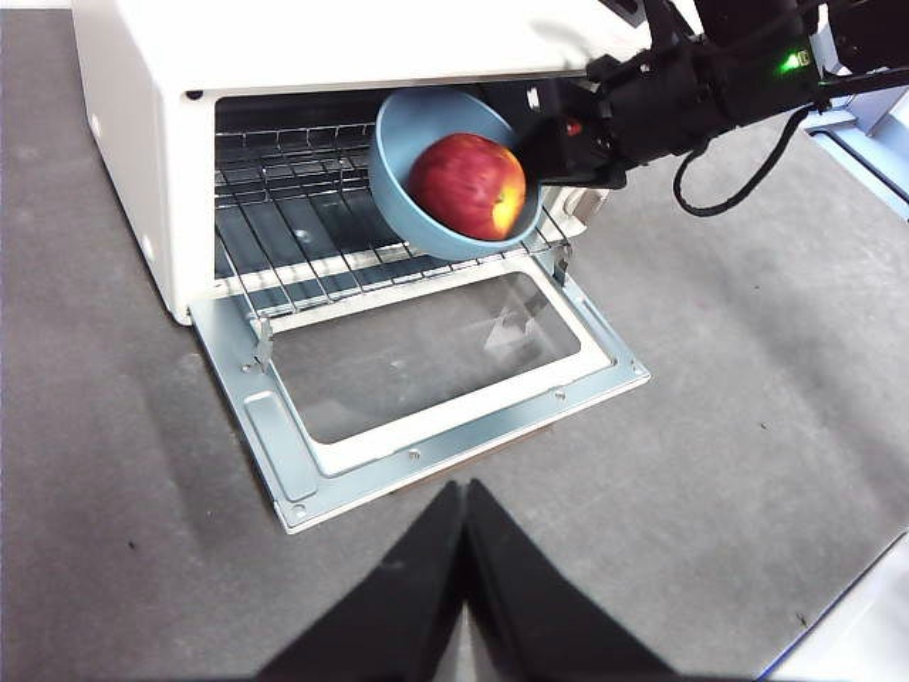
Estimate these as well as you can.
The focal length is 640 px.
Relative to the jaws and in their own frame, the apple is 0.1 inches to the left, 0.9 inches up and 12.2 inches forward.
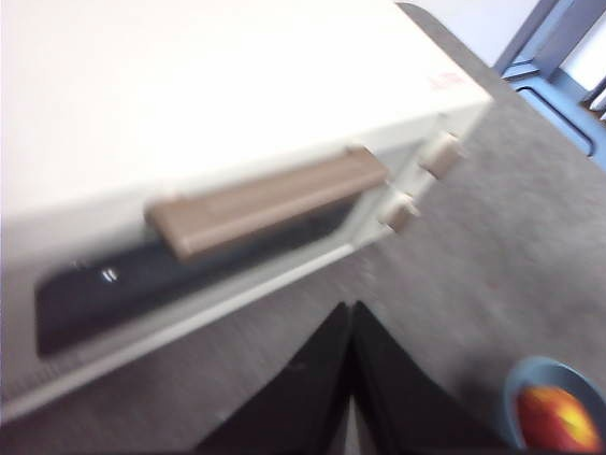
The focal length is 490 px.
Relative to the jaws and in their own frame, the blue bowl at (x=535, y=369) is 6.4 inches to the right, 8.8 inches down and 9.8 inches forward.
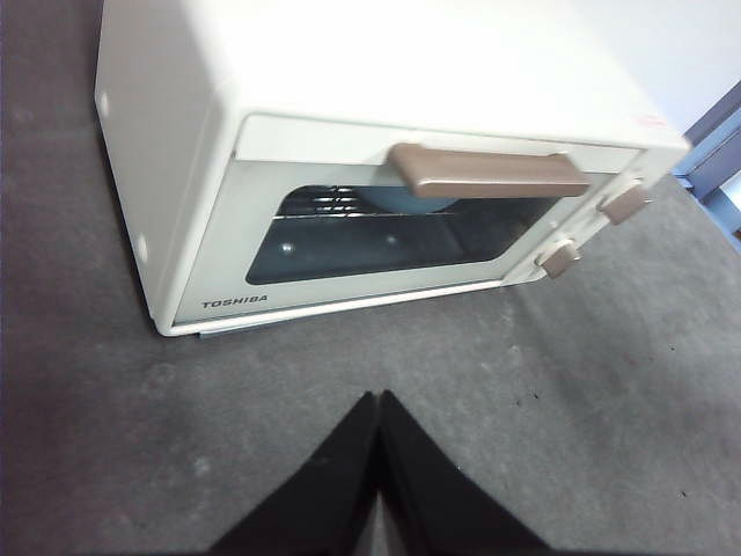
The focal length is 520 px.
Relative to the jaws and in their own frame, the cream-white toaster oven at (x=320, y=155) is 1.1 inches to the left, 1.6 inches up and 5.2 inches forward.
